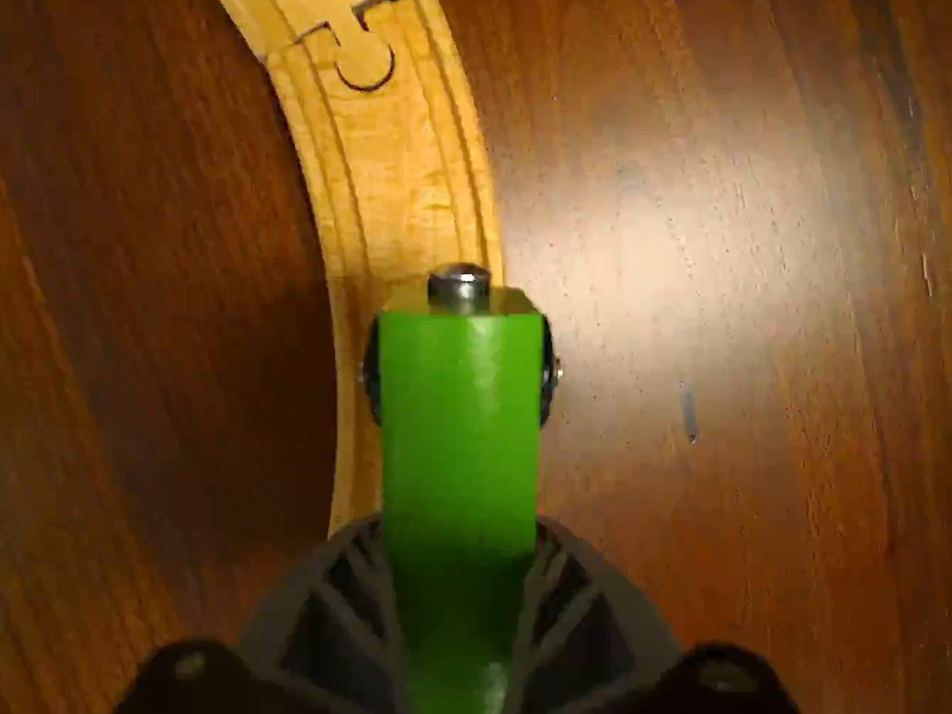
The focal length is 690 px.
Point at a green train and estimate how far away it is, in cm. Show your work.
Location: (459, 431)
Opposite edges: (383, 531), (536, 517)
Size in pixels = √((536 − 383)² + (531 − 517)²) = 154 px
Physical size ≈ 2.3 cm
Distance from the camera = focal length × physical size ÷ size in pixels = 690 × 2.3 ÷ 154 = 10.3 cm
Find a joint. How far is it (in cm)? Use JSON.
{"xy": [365, 67], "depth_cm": 14.7}
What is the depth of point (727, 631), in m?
0.184
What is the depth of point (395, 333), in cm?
9.3
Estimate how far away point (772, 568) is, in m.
0.183
